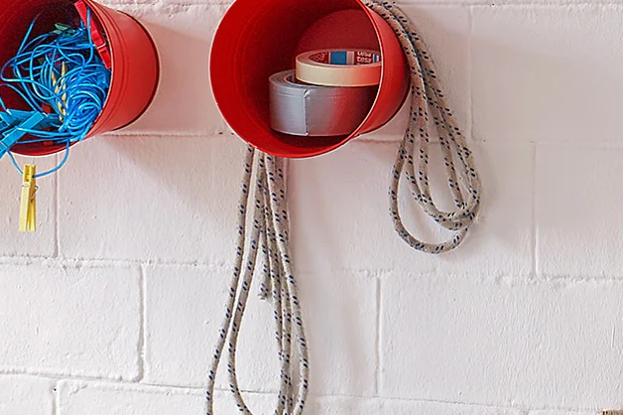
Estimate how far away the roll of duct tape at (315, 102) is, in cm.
268.7
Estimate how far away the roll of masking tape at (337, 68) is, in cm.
267.4
